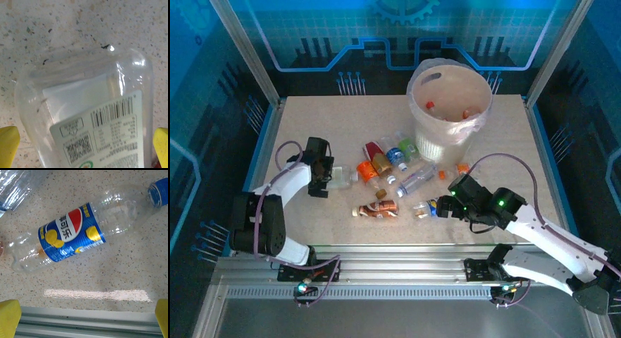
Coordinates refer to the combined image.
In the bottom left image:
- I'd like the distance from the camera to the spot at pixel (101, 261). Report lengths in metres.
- 0.220 m.
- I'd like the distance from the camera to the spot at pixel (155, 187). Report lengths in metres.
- 0.173 m.
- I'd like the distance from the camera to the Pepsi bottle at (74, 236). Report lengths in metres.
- 0.171 m.
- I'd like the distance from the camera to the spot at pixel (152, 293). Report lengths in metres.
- 0.204 m.
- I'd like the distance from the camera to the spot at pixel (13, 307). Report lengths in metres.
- 0.085 m.
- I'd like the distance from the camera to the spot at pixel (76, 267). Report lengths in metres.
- 0.231 m.
